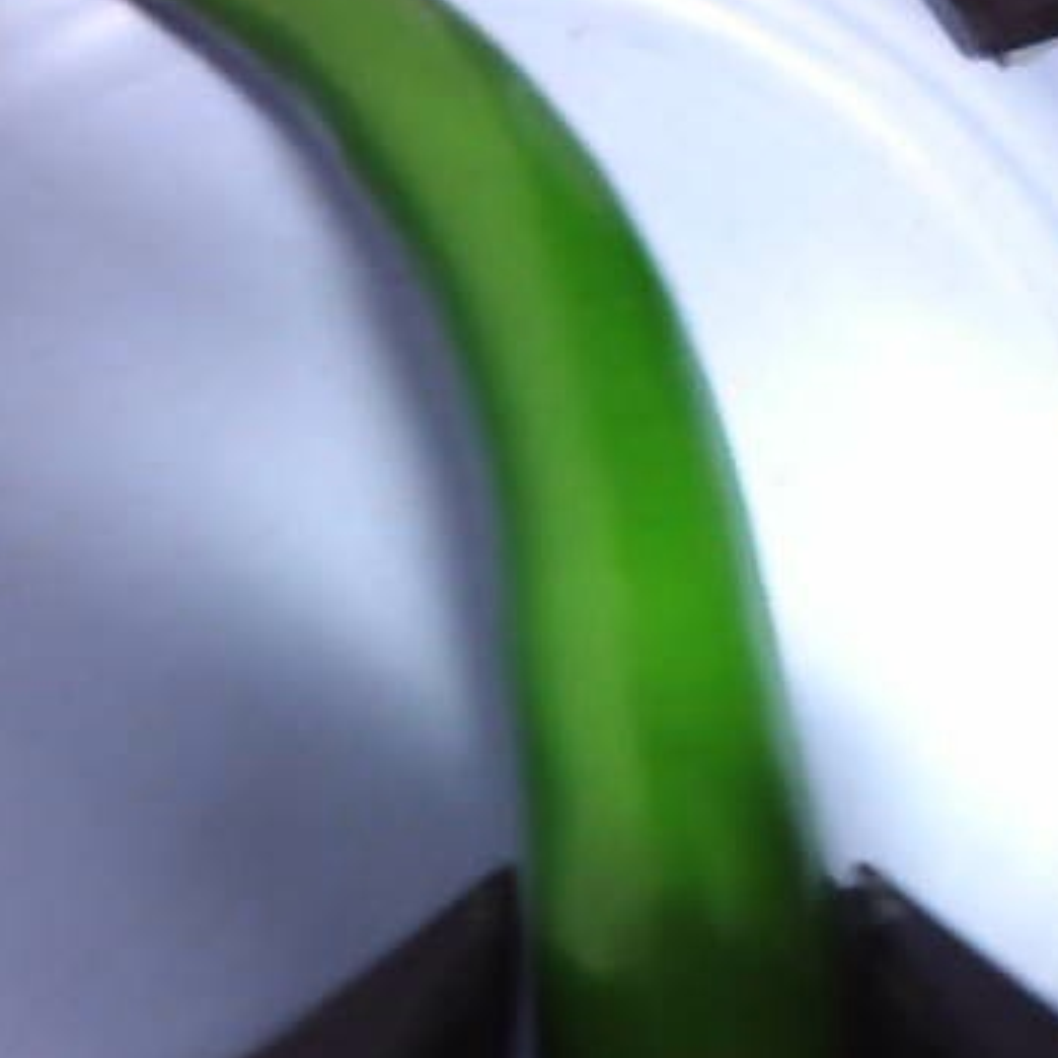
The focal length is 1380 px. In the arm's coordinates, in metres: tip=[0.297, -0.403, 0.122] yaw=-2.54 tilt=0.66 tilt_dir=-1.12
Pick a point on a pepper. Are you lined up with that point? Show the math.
Pepper: at (630, 664)
Where the gripper would land if it went straight down: (684, 913)
Error right in the image ~ -0.007 m
Error up in the image ~ 0.020 m
Image right, in the arm's axes = (cos(yaw), sin(yaw)) = (cos(-2.54), sin(-2.54)) = (-0.824, -0.566)
Image up, in the arm's axes = (-sin(yaw), cos(yaw)) = (0.566, -0.824)
Move = error right * image right + error up * image up = -0.007 * (-0.824, -0.566) + 0.020 * (0.566, -0.824) = (0.017, -0.013) m
Target = tip + move = (0.297, -0.403) + (0.017, -0.013) = (0.314, -0.416) m
Distance to move = sqrt(0.017**2 + (-0.013)**2) = 0.021 m
Lined up (within 0.02 m)? 0.021 >= 0.02, so no
